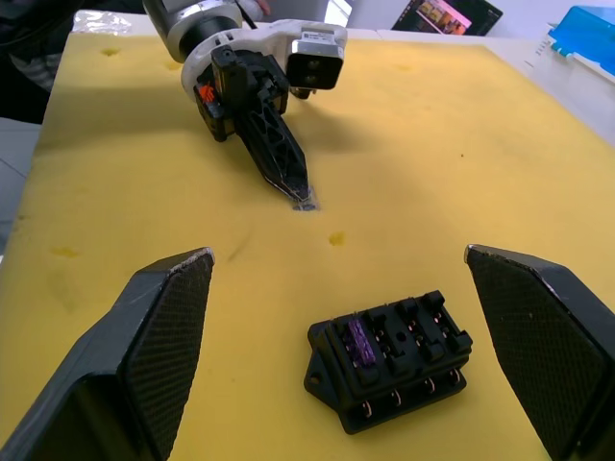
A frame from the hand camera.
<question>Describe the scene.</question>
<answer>A black block with several slots, one holding a purple piece, sits on a yellow surface between two dark gripper fingers. Another robot arm with a black gripper reaches in from the top left. A blue item and a dark box with a colourful picture are near the back edge.</answer>
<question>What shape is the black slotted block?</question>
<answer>It is roughly rectangular, with a rounded mounting tab sticking out at one end.</answer>
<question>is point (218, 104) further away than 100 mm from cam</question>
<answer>Yes</answer>
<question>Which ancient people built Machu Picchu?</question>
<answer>The Inca built Machu Picchu in the 15th century.</answer>
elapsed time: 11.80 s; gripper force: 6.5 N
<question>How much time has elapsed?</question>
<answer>11.80 s</answer>
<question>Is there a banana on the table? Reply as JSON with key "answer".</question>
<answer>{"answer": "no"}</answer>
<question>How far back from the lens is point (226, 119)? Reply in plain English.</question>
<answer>Estimated at 265 mm.</answer>
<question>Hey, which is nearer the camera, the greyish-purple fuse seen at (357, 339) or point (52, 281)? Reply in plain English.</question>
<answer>That would be the greyish-purple fuse seen at (357, 339).</answer>
